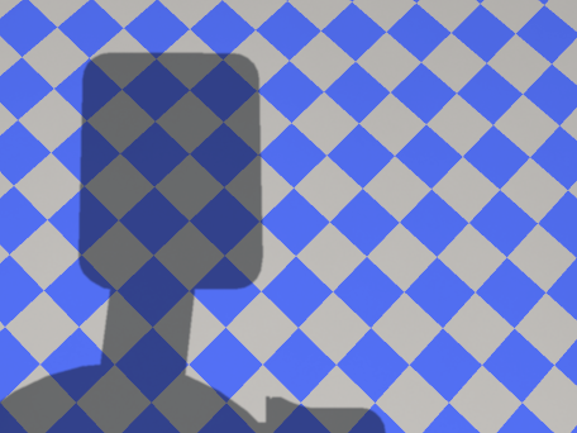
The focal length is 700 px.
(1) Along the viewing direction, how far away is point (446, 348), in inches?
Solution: Roughly 7.1 inches from the viewpoint.
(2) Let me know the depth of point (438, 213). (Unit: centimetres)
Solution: I'd say 19.0 centimetres.
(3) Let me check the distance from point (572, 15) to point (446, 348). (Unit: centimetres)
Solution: It comes to 10.3 centimetres.
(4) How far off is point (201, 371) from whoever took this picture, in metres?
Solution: About 0.170 metres from the camera.
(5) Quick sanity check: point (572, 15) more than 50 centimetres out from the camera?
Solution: No.
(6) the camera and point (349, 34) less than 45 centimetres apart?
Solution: Yes.
